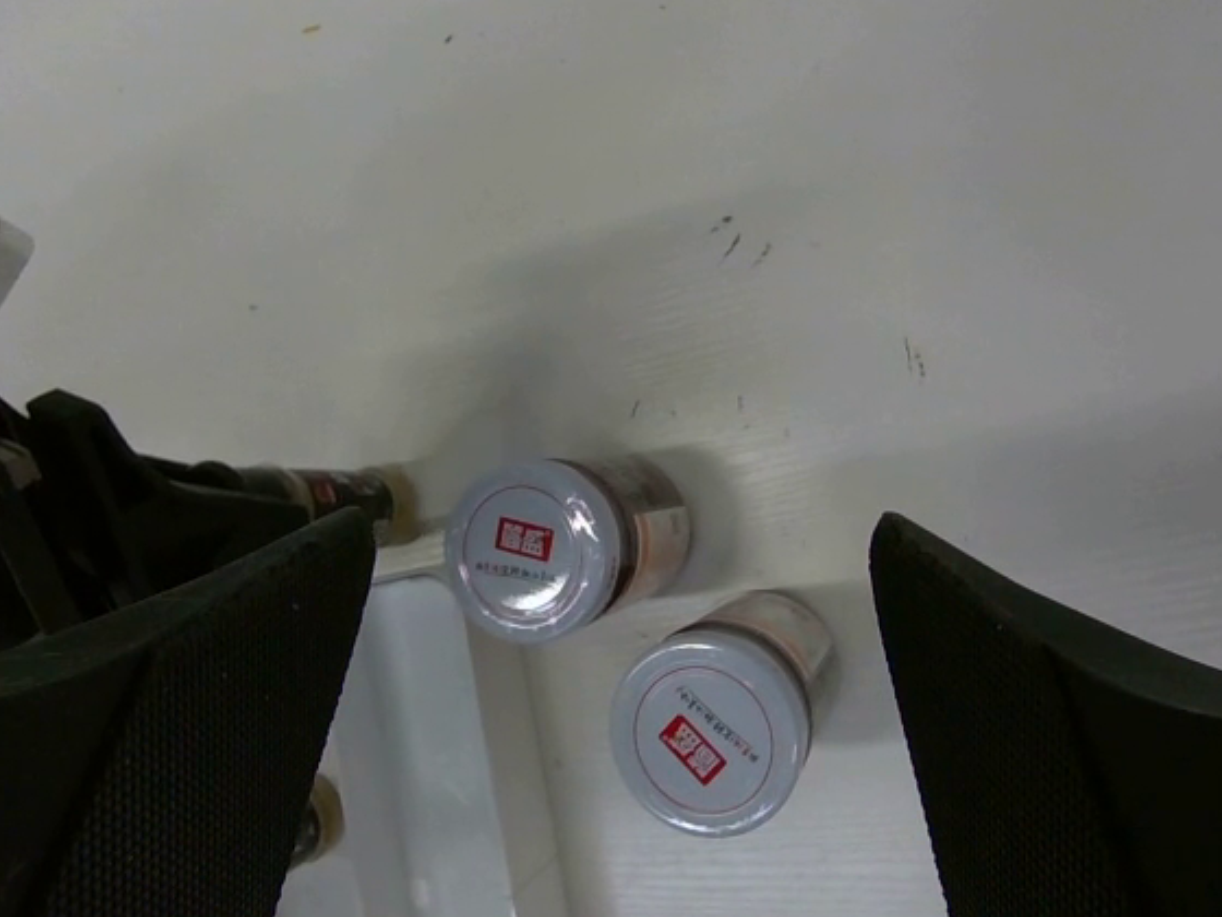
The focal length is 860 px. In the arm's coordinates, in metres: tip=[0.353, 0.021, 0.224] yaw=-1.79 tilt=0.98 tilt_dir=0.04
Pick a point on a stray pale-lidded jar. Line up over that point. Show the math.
Stray pale-lidded jar: at (553, 544)
Spot straight below the gripper: (826, 500)
Gap right in the image: about -0.072 m
Gap up in the image: about -0.013 m
Image right, in the arm's axes = (cos(yaw), sin(yaw)) = (cos(-1.79), sin(-1.79)) = (-0.217, -0.976)
Image up, in the arm's axes = (-sin(yaw), cos(yaw)) = (0.976, -0.217)
Move = gap right * image right + gap up * image up = -0.072 * (-0.217, -0.976) + (-0.013) * (0.976, -0.217) = (0.003, 0.073) m
Target = tip + move = (0.353, 0.021) + (0.003, 0.073) = (0.356, 0.094) m
Length of the move = sqrt(0.003^2 + 0.073^2) = 0.073 m
Lined up already (within 0.02 m)? 0.073 >= 0.02, so no
